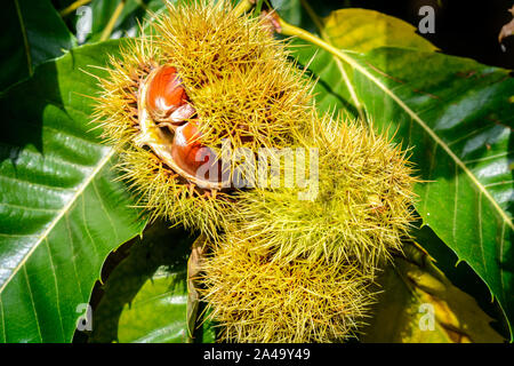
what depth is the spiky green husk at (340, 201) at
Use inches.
Along the camera's viewing axis, the spiky green husk at (340, 201) is 8.0 in out.
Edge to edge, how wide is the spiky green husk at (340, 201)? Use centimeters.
The physical width of the spiky green husk at (340, 201) comes out to 6.5 cm.
